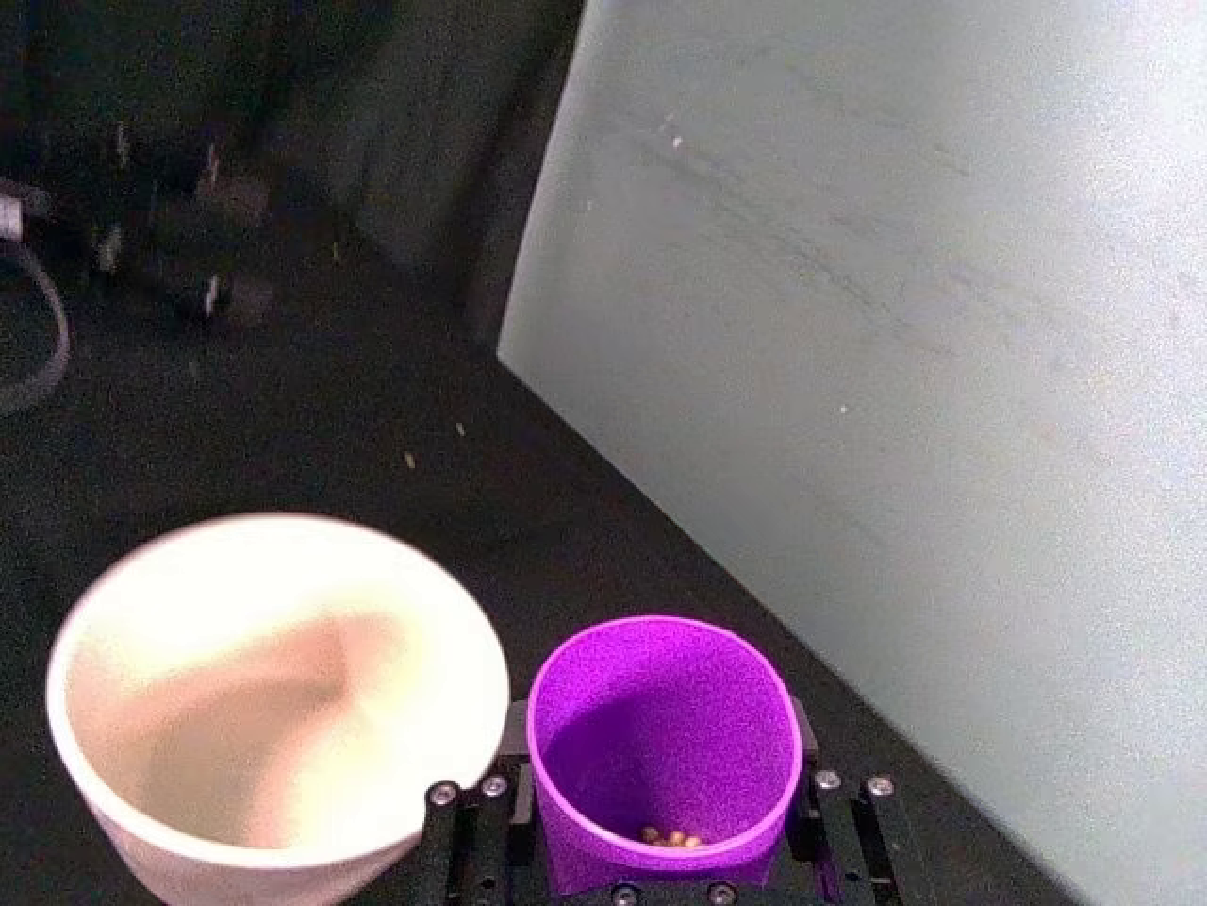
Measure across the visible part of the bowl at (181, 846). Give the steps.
Actual size ≈ 13.1 cm
Edge pixels: (98, 820), (454, 582)
Size in pixels = √((454 − 98)² + (820 − 582)²) = 428 px
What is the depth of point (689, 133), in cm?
80.5
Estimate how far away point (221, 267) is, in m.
0.572
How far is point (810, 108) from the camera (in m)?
0.714
